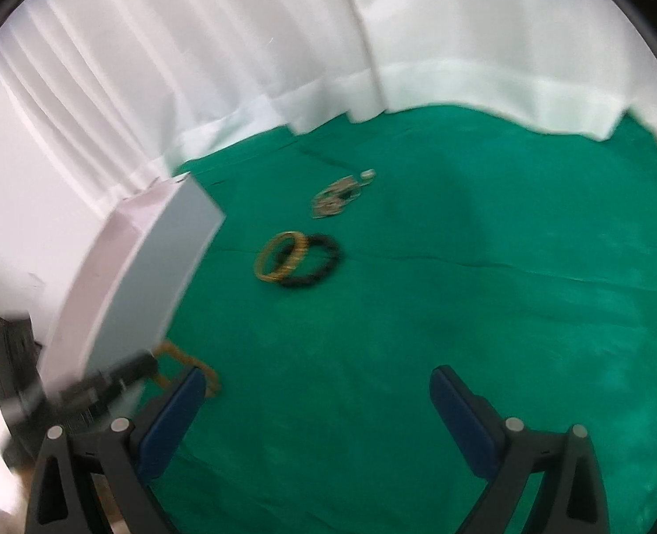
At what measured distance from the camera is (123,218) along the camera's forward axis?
486mm

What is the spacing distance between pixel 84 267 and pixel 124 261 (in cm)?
10.9

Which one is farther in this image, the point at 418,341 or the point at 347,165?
the point at 347,165

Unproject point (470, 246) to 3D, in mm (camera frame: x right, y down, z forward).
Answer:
(135, -21, 234)

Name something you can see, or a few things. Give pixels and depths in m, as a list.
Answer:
- box [144,289]: 0.291 m

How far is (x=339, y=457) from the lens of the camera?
175 mm

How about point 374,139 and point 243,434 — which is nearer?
point 243,434

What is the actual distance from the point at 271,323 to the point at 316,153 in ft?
0.950

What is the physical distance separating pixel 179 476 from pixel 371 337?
0.850 ft

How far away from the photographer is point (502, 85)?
29.2cm

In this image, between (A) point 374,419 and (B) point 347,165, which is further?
(B) point 347,165

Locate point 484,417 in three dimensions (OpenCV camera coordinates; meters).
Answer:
(0.050, 0.046, 0.066)

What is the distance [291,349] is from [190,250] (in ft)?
0.742

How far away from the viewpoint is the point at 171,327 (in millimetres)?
322

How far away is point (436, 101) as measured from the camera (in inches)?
15.33

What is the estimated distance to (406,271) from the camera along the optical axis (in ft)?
0.810

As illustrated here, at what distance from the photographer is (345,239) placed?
0.969 ft

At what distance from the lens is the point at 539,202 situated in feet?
0.747
